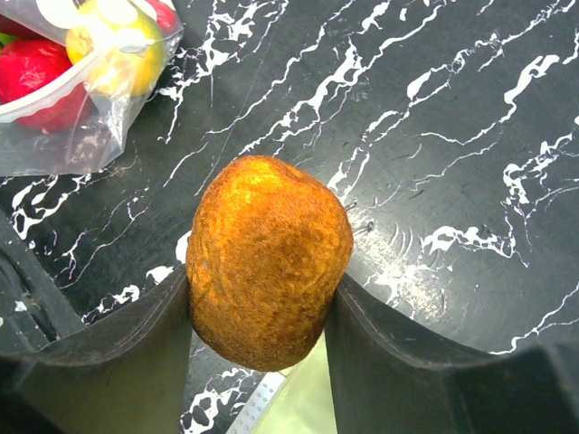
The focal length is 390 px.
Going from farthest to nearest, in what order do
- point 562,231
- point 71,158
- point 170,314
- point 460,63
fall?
point 460,63
point 562,231
point 71,158
point 170,314

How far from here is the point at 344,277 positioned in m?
0.13

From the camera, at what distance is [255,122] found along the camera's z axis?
33.4 cm

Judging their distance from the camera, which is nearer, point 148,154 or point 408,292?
point 408,292

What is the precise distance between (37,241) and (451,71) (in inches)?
15.12

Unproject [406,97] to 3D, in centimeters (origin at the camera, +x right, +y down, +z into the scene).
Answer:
(9.4, -9.7, 32.4)

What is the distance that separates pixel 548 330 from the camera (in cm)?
28.9

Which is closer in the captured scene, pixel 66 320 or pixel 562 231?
pixel 562 231

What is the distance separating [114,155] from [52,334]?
0.18 meters

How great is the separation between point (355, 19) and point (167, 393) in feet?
1.10

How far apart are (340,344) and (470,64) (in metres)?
0.30

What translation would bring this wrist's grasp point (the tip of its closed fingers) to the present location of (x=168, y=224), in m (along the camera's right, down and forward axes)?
(-0.092, -0.014, 0.180)

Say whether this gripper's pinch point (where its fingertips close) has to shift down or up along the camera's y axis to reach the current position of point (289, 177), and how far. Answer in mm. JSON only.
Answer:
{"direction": "up", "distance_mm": 32}

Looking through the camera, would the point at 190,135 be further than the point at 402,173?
Yes

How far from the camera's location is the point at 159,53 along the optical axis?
0.29m

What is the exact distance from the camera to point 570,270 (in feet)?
0.96

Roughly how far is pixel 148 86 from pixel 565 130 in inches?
12.60

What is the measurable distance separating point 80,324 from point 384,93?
32.3cm

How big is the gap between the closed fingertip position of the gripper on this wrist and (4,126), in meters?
0.17

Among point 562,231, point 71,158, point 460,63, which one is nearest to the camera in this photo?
point 71,158

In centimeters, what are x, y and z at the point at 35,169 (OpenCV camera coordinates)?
(-18.1, -3.4, 26.7)

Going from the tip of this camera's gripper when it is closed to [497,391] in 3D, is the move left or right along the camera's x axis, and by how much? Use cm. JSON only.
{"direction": "right", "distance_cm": 3.3}

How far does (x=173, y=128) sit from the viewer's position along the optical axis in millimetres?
341

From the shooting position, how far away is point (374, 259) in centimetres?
30.7

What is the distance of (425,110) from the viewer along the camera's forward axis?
0.32 metres

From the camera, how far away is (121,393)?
2.47 inches

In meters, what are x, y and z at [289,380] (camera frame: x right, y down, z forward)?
(0.000, 0.124, 0.297)
